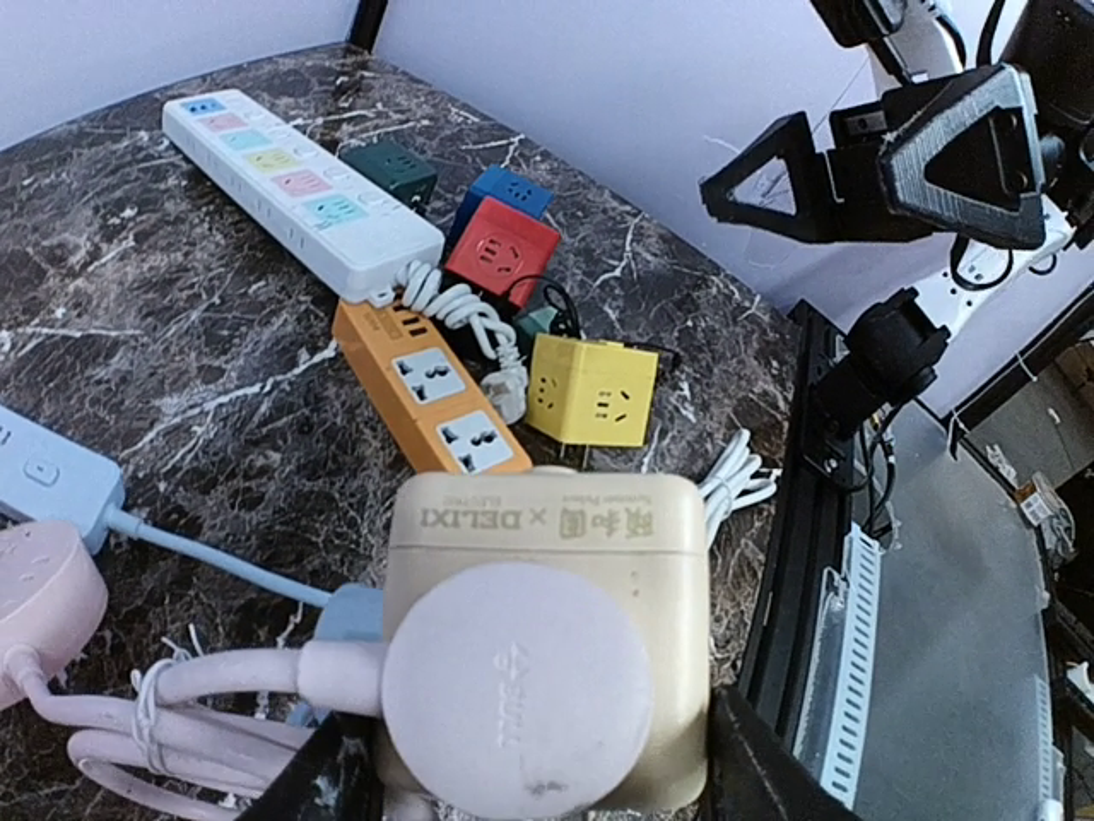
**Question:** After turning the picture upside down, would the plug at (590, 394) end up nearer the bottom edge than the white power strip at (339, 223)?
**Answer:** no

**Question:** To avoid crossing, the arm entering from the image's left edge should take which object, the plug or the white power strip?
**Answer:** the white power strip

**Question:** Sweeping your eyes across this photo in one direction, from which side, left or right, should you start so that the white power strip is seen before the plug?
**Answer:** left

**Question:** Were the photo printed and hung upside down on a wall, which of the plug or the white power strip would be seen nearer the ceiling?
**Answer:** the plug

